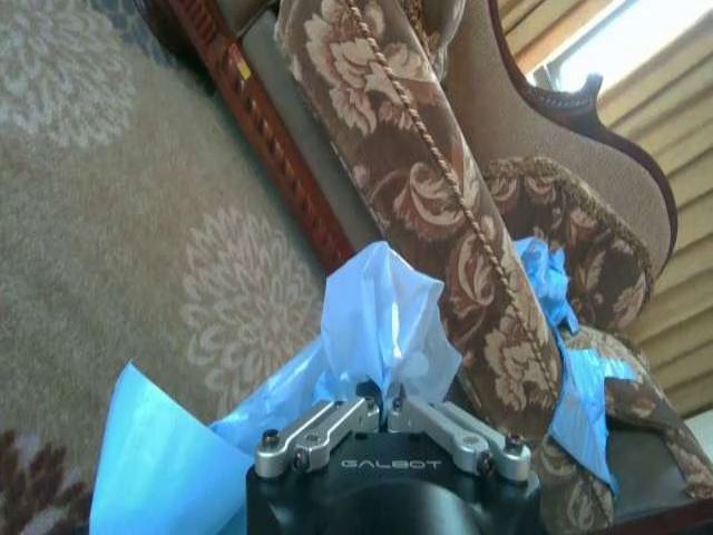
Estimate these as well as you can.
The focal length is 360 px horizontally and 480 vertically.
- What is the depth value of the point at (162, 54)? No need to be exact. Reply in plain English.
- Estimated at 80 centimeters.
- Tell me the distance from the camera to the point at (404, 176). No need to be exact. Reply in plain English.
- The point at (404, 176) sits about 73 centimeters away.
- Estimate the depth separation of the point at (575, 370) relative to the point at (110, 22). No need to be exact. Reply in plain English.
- 46 centimeters, approximately.
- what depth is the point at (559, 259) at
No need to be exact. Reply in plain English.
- 132 centimeters from the camera.
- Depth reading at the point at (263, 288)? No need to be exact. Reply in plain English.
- Approximately 81 centimeters.
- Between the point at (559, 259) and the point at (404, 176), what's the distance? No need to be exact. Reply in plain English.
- Looks like 87 centimeters.
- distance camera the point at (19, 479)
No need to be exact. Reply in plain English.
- It's about 38 centimeters away.
